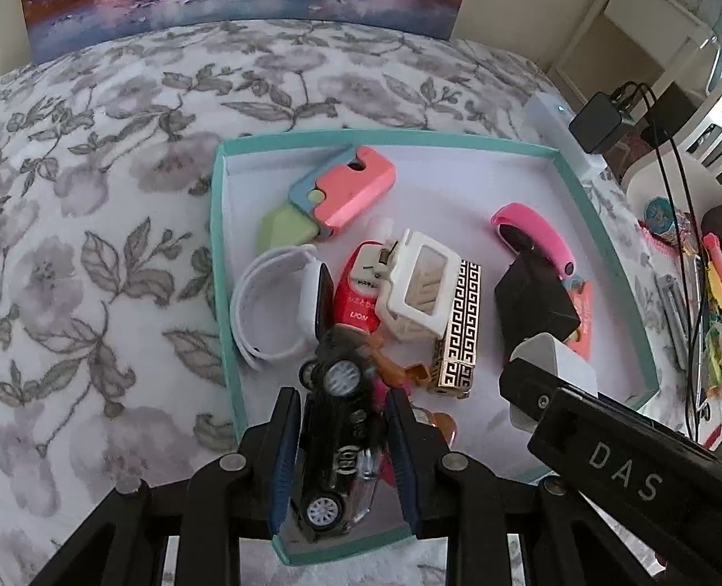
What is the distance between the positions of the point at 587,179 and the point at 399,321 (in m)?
0.312

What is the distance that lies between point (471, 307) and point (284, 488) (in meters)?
0.144

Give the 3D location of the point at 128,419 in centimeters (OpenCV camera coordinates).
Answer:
(-11.9, 6.4, 13.9)

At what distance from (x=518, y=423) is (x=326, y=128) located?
9.16 inches

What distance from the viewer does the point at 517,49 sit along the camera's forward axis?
0.441 meters

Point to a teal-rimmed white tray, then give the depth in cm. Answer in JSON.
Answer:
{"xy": [219, 237], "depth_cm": 16.3}

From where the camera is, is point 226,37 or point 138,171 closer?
point 138,171

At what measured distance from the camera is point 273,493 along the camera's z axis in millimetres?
67

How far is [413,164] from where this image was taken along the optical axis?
0.241m

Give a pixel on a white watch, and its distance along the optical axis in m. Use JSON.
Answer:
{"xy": [267, 310], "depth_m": 0.177}

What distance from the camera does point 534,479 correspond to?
0.157m

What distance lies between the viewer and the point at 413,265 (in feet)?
0.554

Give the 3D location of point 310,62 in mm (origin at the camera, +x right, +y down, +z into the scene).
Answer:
(-45, -225, 279)

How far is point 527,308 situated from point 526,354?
44 mm

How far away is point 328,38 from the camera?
1.012 feet

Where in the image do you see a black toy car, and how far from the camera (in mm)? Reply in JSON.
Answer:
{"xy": [334, 446], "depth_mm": 95}

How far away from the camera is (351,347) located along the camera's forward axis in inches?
4.11

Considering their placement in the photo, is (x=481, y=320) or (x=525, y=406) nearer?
(x=525, y=406)

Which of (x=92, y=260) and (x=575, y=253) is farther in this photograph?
(x=575, y=253)

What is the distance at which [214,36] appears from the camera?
0.279m
